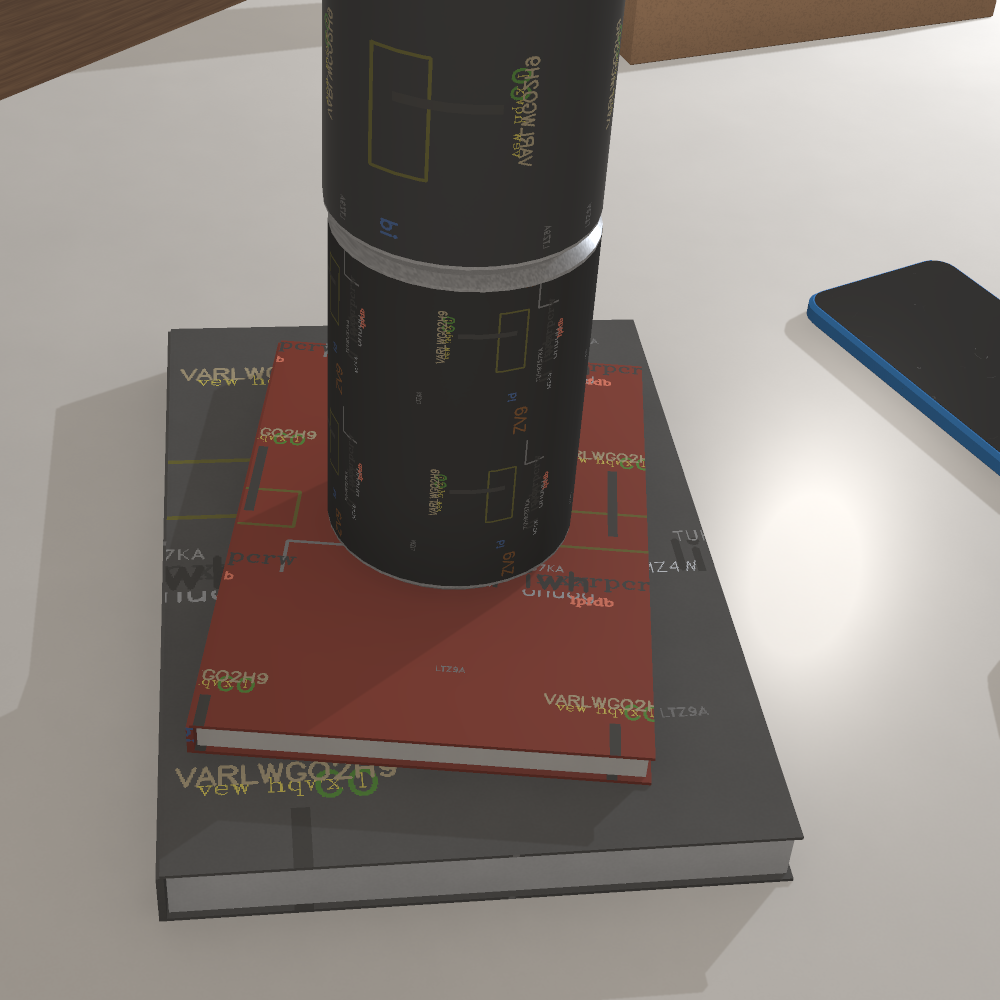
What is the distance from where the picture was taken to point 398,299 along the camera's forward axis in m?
0.47

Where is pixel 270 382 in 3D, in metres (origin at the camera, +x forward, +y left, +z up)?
(0.607, 0.077, 0.039)

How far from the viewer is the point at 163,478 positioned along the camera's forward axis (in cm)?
60.8

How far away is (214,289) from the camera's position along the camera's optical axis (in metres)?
0.70

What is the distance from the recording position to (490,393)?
0.48m

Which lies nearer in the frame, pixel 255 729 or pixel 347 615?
pixel 255 729

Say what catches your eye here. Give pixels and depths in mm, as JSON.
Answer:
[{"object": "book", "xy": [426, 652], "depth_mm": 510}]

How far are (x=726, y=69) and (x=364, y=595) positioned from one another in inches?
17.57

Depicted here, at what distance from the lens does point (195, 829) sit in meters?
0.47

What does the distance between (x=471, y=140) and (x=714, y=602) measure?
0.18 meters

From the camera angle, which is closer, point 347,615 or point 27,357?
point 347,615

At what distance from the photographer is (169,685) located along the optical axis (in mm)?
508

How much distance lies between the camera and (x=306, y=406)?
1.955 ft

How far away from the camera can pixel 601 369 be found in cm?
62.3

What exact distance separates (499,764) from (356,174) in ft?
0.53

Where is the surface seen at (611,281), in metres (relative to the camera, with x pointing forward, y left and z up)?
(0.721, -0.044, 0.087)

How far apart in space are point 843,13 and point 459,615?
0.50 m

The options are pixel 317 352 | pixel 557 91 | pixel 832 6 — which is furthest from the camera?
pixel 832 6
